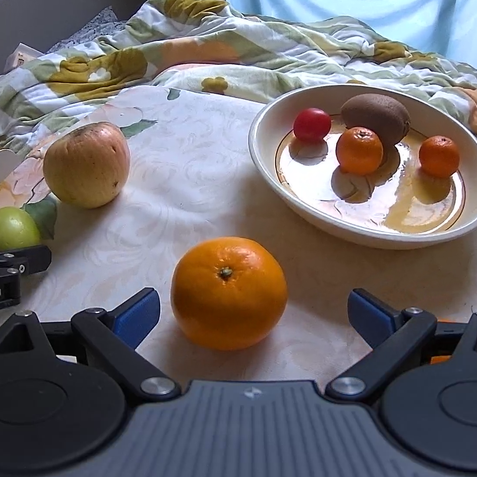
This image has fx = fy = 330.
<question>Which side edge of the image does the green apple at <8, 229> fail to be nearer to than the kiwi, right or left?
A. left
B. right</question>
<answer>B.</answer>
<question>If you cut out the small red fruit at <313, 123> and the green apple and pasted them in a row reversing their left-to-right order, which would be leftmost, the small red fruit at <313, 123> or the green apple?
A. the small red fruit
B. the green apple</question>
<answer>A.</answer>
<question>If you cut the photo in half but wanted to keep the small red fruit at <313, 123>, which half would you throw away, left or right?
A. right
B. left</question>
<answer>B.</answer>
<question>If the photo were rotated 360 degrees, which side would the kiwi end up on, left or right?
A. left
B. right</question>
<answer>B.</answer>
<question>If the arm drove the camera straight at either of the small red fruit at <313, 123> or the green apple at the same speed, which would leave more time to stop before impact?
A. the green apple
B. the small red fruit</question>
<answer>B.</answer>
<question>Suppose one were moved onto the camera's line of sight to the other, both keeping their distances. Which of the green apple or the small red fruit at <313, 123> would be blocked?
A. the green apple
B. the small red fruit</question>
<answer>B.</answer>
